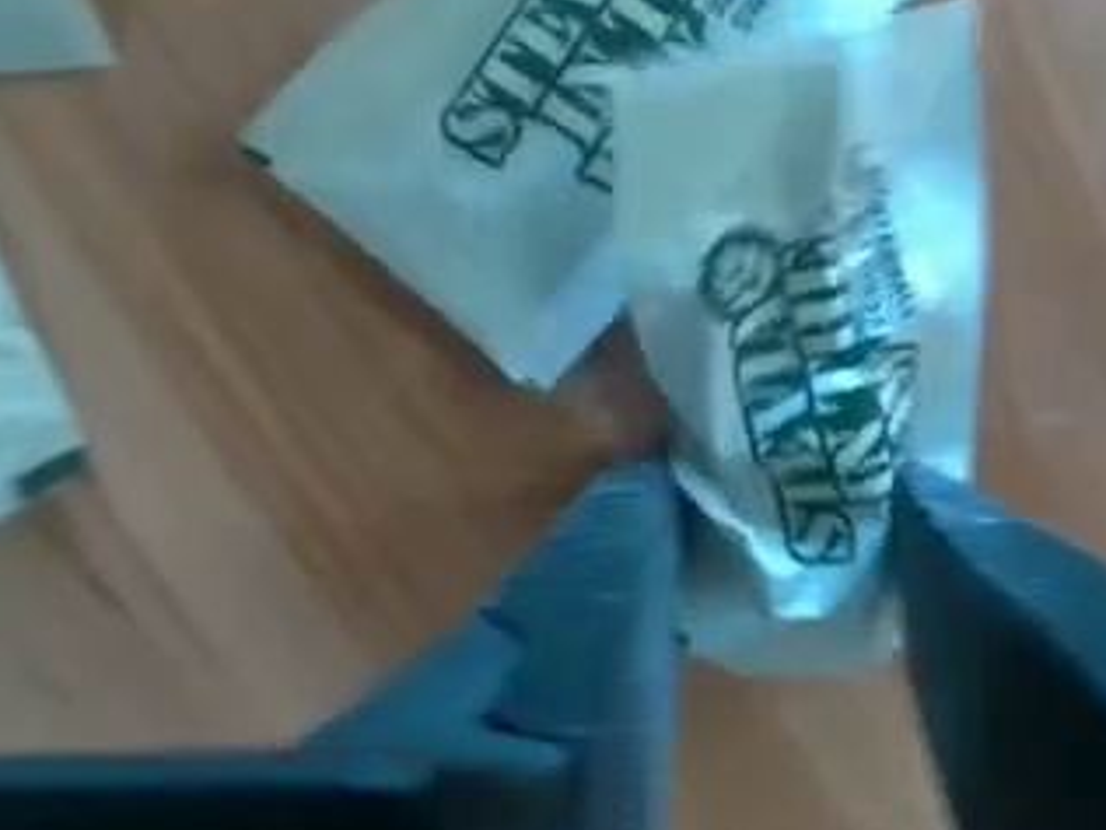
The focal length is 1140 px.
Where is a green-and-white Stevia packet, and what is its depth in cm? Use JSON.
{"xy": [803, 169], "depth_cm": 8.4}
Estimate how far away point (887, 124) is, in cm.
8.4
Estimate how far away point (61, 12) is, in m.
0.087
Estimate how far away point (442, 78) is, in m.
0.084
